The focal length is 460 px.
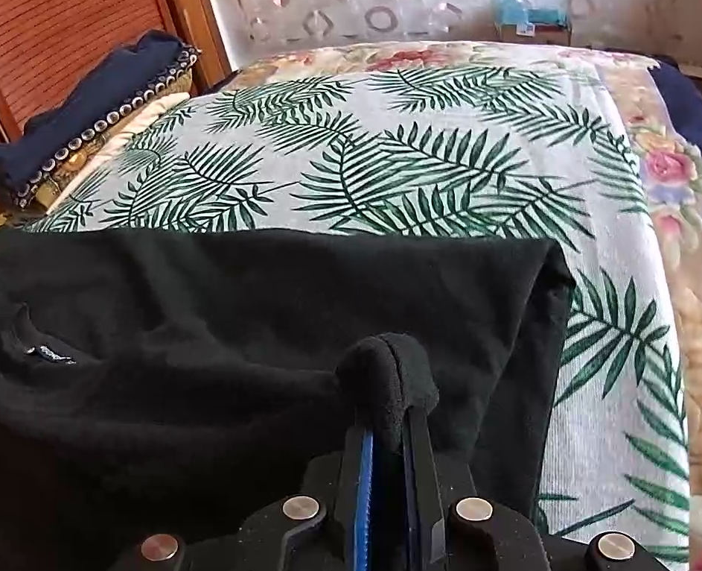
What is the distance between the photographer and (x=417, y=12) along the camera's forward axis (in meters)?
1.828

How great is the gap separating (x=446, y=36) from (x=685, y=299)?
1783mm

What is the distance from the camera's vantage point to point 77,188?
43.6 centimetres

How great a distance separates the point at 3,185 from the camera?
1.442 ft

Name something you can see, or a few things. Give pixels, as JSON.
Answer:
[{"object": "palm-leaf cover", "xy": [362, 153]}, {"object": "black garment", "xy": [214, 332]}]

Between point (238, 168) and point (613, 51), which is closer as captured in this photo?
point (238, 168)

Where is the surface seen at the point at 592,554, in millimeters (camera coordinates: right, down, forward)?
(40, 45, 60)

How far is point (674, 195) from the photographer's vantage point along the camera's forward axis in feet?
2.168

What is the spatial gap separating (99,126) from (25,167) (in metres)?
0.101

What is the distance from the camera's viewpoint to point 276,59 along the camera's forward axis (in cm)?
149.6

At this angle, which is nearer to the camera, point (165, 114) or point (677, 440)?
point (677, 440)

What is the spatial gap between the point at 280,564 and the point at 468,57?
1.426m

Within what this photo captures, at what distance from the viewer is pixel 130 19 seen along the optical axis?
1.087m

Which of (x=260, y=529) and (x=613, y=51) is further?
(x=613, y=51)

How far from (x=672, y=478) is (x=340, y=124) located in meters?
0.417

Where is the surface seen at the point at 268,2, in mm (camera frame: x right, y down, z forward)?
(-439, -1406, 1978)

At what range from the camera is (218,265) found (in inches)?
10.13

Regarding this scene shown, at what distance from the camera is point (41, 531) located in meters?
0.154
